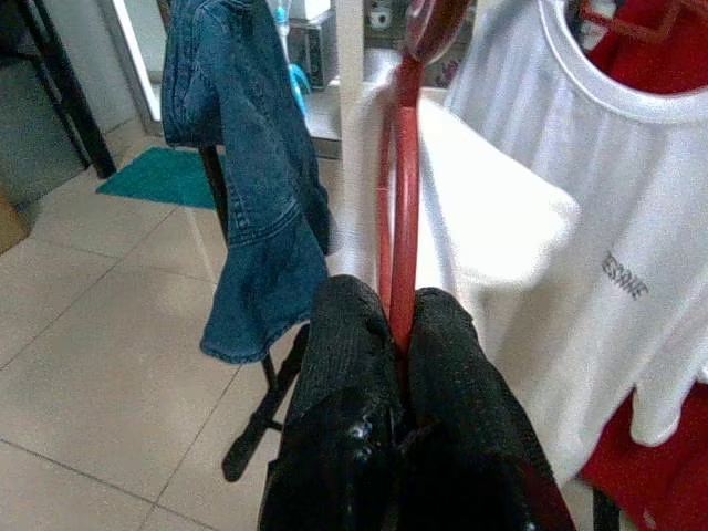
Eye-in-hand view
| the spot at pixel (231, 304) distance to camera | 39cm. |
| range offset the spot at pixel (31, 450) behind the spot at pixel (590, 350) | 50cm. |
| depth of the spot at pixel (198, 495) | 83cm. |
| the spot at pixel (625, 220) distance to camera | 34cm. |
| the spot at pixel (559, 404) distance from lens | 45cm. |
